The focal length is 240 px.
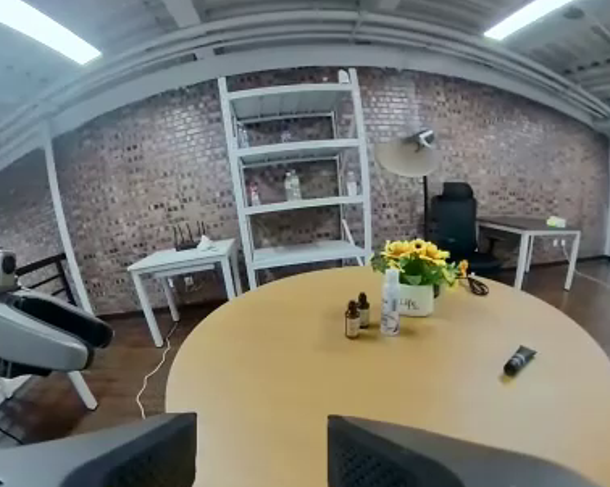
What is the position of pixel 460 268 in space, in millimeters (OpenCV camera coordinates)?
(339, 42, 495)

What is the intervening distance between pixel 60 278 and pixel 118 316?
892 mm

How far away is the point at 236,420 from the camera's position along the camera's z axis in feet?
0.934

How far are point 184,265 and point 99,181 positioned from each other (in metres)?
1.689

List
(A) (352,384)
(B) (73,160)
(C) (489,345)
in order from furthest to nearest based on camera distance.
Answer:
(B) (73,160), (C) (489,345), (A) (352,384)

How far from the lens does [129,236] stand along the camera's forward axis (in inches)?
90.10

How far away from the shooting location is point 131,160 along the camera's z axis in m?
2.190

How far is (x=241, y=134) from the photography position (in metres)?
1.844

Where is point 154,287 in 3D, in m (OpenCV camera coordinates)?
(-1.716, 0.457, 2.412)

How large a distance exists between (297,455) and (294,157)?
2.367 m

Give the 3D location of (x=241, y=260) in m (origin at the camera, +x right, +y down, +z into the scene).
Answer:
(-0.663, 0.166, 2.483)

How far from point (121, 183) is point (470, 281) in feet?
9.797

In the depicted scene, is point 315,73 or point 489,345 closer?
point 489,345

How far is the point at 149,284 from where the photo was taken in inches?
94.28

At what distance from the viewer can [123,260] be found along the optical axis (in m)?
2.309

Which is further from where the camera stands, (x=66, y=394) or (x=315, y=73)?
(x=315, y=73)

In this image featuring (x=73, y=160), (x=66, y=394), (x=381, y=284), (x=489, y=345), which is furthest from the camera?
(x=73, y=160)

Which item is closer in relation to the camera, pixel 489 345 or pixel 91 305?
pixel 489 345

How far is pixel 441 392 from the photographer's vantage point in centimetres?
31.6

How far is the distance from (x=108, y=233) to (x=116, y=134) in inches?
43.27

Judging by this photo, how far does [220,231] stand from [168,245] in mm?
600

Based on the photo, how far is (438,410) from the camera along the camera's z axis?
0.282m

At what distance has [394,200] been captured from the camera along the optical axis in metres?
2.620
